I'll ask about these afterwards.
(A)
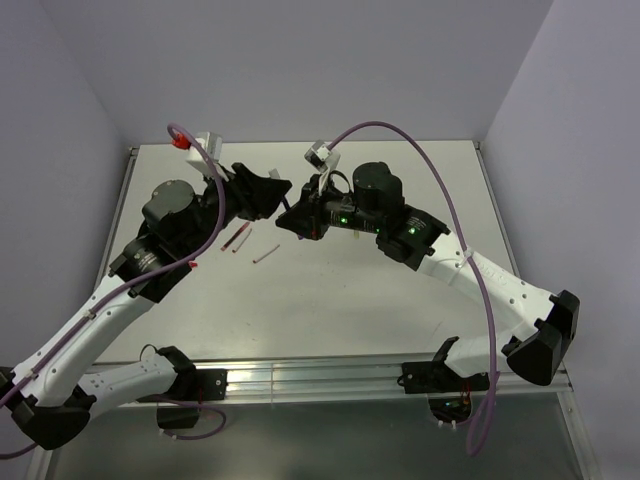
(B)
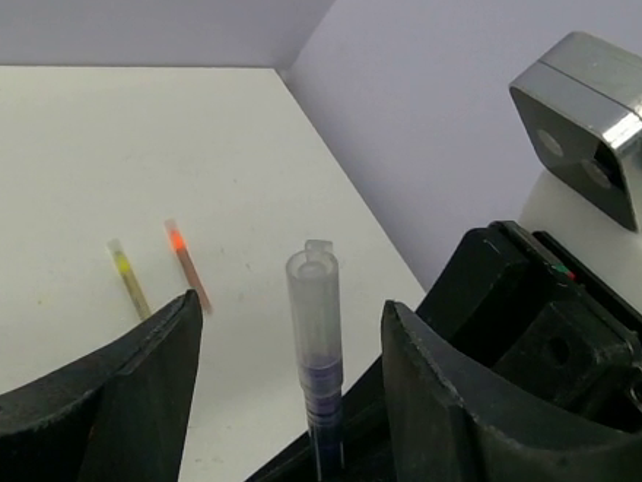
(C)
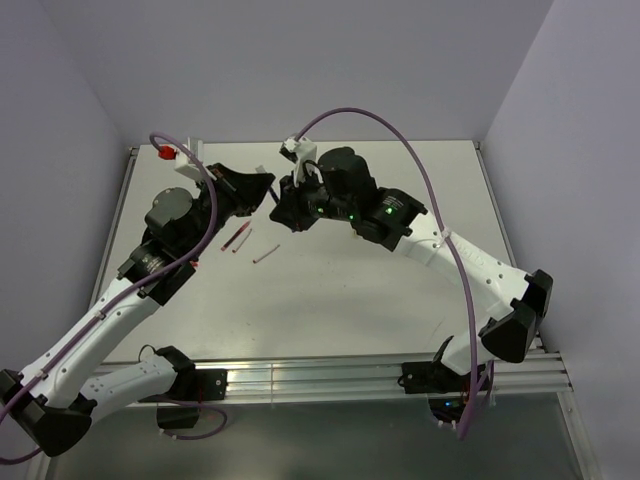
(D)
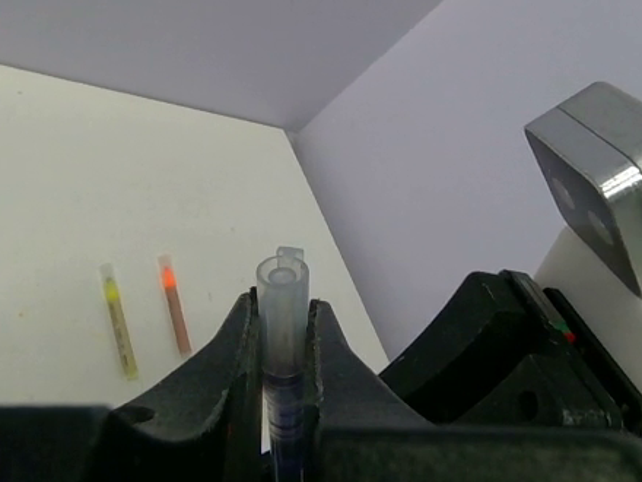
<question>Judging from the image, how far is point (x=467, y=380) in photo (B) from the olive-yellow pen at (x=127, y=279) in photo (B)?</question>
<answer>21.2 inches</answer>
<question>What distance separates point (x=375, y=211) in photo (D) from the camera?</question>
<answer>36.4 inches</answer>
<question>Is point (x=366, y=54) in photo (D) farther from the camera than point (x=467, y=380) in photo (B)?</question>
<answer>yep</answer>
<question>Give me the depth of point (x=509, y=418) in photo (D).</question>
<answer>5.5 inches</answer>
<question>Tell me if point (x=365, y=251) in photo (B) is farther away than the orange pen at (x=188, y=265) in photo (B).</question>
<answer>yep</answer>
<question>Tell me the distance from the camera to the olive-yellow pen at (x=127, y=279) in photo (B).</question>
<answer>22.9 inches</answer>
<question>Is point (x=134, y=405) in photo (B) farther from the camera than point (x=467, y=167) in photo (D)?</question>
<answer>nope</answer>
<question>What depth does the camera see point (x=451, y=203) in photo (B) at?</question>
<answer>33.3 inches</answer>
